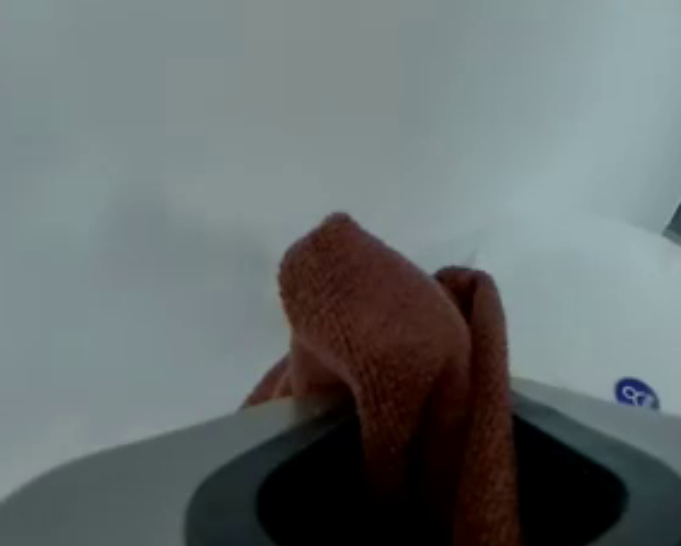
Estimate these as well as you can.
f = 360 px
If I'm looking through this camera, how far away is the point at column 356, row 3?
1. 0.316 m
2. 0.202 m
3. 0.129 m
3
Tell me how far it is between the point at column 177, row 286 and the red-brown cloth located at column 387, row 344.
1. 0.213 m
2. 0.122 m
2
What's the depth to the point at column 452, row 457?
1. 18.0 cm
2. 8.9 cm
2
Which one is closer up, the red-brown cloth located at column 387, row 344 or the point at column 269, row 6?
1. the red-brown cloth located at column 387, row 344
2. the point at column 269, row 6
1
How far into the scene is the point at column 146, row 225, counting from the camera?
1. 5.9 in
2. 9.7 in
1
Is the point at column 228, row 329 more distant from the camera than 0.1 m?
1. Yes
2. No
1
